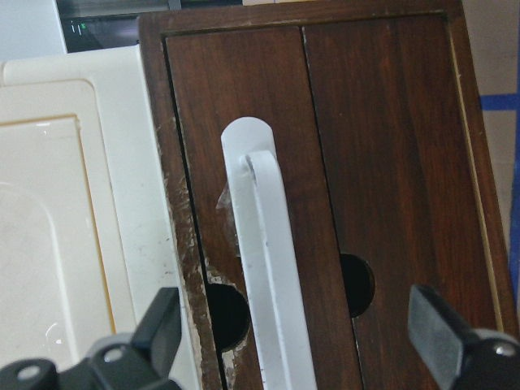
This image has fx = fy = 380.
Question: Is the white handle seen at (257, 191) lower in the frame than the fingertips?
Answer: no

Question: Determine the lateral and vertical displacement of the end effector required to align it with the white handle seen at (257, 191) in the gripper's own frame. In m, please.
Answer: left by 0.017 m, up by 0.034 m

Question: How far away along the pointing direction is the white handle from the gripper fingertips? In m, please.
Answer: 0.029 m

